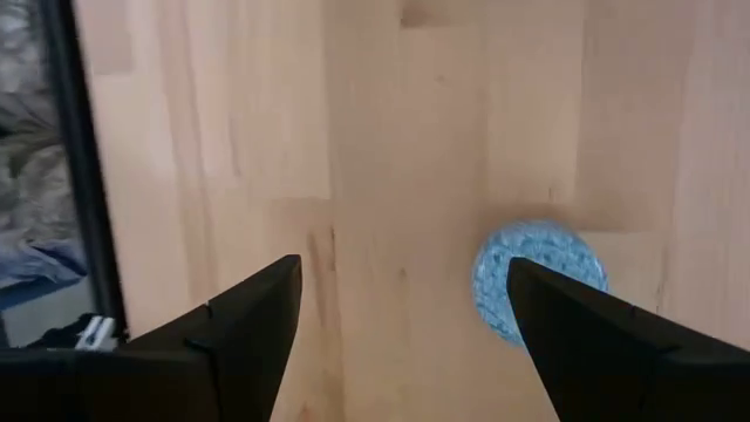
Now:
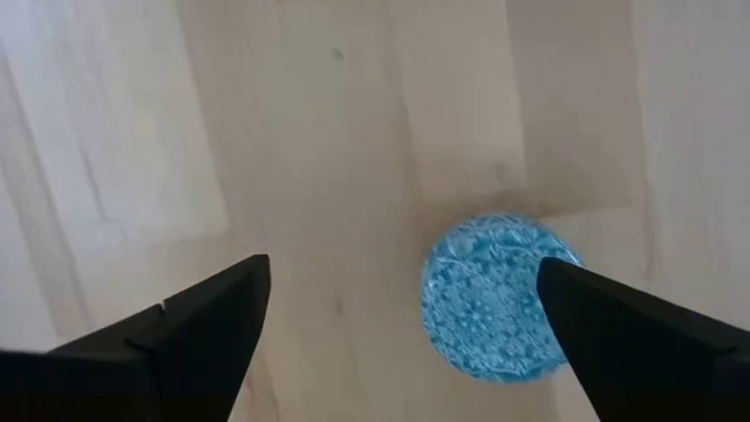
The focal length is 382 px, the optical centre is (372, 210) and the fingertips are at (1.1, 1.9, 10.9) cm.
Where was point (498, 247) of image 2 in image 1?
[540, 246]
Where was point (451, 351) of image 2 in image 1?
[491, 315]
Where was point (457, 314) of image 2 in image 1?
[500, 289]
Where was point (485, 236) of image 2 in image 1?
[532, 235]
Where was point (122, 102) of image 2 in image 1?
[268, 89]
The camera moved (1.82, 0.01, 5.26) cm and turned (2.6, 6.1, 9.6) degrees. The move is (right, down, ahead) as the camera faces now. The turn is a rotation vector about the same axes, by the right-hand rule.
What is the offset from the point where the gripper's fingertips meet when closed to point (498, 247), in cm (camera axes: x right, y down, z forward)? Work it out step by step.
In image 1: (540, 246)
Lens distortion: small
With the camera's turn undone = (540, 246) rotated by (-2.6, -6.1, -9.6) degrees = (499, 237)
Disparity in y = 237 - 247 = -10 px
Pixels from centre = 237 - 210 = 27 px
Depth = (focal length * move down - pixels from centre * move ahead) / disparity = (382 * 0.01 - 27 * 5.26) / (-10) = (3.82 - 142.02) / (-10) = -138.2 / (-10) = 13.8 cm
Right of the camera = (x - centre x) * depth / focal length = (498 - 372) * 13.8 / 382 = 4.6 cm
Down from the camera = (y - centre y) * depth / focal length = (247 - 210) * 13.8 / 382 = 1.3 cm
From the fingertips = (right, down, depth) - fingertips = (4.6, 1.3, 13.8) - (1.1, 1.9, 10.9) = (3.5, -0.6, 2.9) cm
Between the fingers? no
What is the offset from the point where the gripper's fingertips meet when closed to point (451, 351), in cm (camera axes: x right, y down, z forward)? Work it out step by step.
In image 1: (491, 315)
Lens distortion: small
With the camera's turn undone = (491, 315) rotated by (-2.6, -6.1, -9.6) degrees = (466, 313)
Disparity in y = 313 - 351 = -38 px
Pixels from centre = 313 - 210 = 103 px
Depth = (focal length * move down - pixels from centre * move ahead) / disparity = (382 * 0.01 - 103 * 5.26) / (-38) = (3.82 - 541.78) / (-38) = -537.96 / (-38) = 14.2 cm
Right of the camera = (x - centre x) * depth / focal length = (451 - 372) * 14.2 / 382 = 2.9 cm
Down from the camera = (y - centre y) * depth / focal length = (351 - 210) * 14.2 / 382 = 5.2 cm
From the fingertips = (right, down, depth) - fingertips = (2.9, 5.2, 14.2) - (1.1, 1.9, 10.9) = (1.8, 3.3, 3.3) cm
Between the fingers? no
